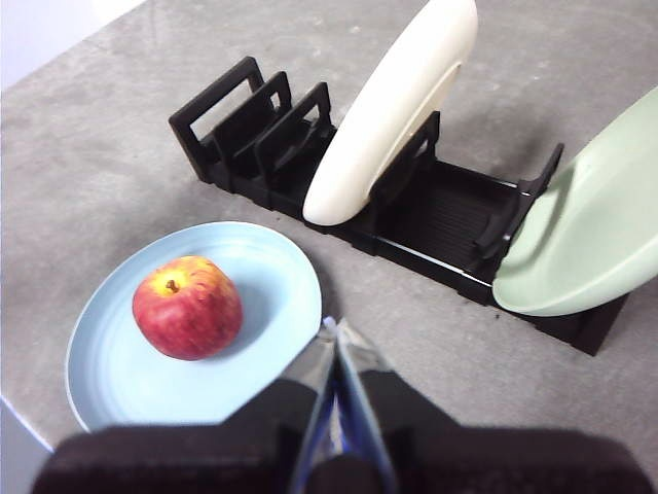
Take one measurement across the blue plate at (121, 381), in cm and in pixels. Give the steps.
Physical size ≈ 19.5 cm
Opposite edges: (74, 331), (320, 316)
Size in the image = √((320 − 74)² + (331 − 316)²) = 246 px
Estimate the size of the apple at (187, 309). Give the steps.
Physical size ≈ 6.8 cm
Opposite edges: (146, 337), (231, 281)
Size in the image = √((231 − 146)² + (337 − 281)²) = 102 px
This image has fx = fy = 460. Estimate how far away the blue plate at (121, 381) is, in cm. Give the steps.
Distance from the camera = focal length × physical size / size in the image = 460 × 19.5 / 246 = 36.5 cm
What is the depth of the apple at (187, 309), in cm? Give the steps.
Distance from the camera = focal length × physical size / size in the image = 460 × 6.8 / 102 = 30.7 cm
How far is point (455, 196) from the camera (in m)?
0.420
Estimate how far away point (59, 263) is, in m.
0.450
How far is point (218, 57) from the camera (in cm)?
65.2
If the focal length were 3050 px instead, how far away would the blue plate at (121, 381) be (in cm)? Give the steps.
Distance from the camera = focal length × physical size / size in the image = 3050 × 19.5 / 246 = 241.8 cm
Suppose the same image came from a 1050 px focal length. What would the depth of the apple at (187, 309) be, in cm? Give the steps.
Distance from the camera = focal length × physical size / size in the image = 1050 × 6.8 / 102 = 70.0 cm
